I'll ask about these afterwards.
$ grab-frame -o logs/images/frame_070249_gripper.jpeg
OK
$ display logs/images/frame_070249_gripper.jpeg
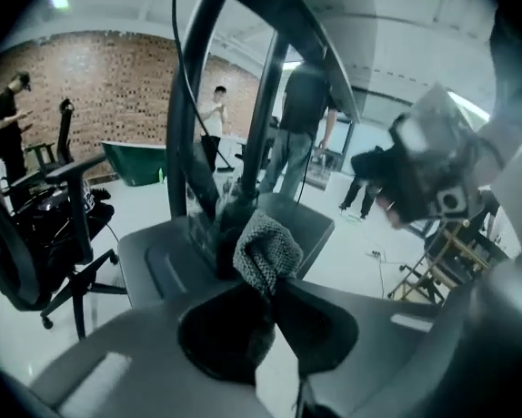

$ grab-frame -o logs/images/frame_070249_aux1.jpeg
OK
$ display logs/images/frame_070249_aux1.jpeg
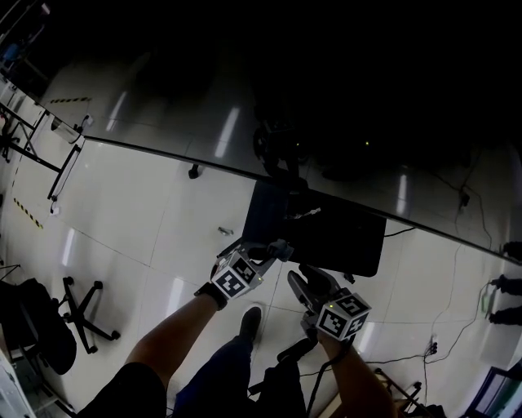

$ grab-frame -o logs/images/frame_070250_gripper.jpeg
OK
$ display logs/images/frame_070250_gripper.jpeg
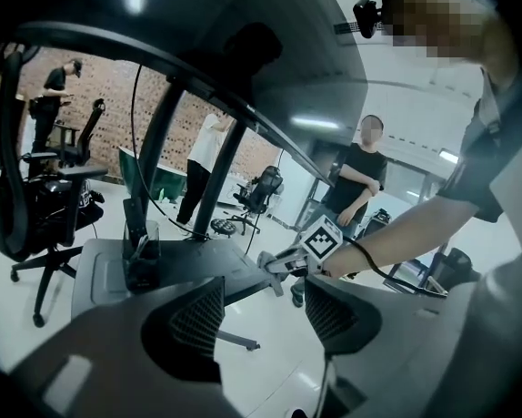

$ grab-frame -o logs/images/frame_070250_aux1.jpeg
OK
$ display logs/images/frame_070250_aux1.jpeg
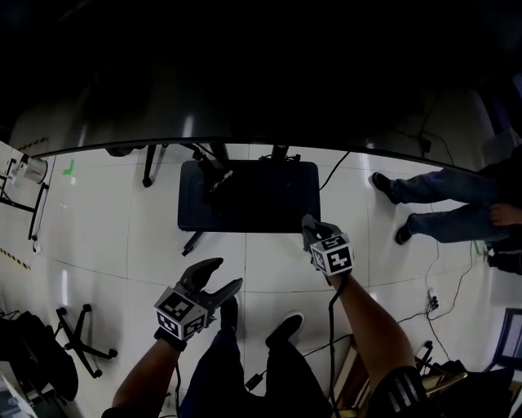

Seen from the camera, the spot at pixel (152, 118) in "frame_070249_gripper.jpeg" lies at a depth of 1777 millimetres.
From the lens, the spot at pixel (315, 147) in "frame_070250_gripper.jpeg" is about 436 millimetres away.
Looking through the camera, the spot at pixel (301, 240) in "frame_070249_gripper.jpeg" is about 288 millimetres away.
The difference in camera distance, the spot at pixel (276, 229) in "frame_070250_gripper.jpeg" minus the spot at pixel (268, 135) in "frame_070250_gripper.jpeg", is 2841 millimetres.
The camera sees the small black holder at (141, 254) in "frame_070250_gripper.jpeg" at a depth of 223 millimetres.
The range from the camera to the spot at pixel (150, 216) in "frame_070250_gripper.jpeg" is 1550 millimetres.
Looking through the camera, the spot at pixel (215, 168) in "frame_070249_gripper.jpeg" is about 2779 millimetres away.
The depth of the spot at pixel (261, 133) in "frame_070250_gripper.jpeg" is 346 millimetres.
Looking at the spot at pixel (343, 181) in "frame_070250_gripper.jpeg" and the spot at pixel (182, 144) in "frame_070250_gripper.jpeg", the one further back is the spot at pixel (182, 144) in "frame_070250_gripper.jpeg".
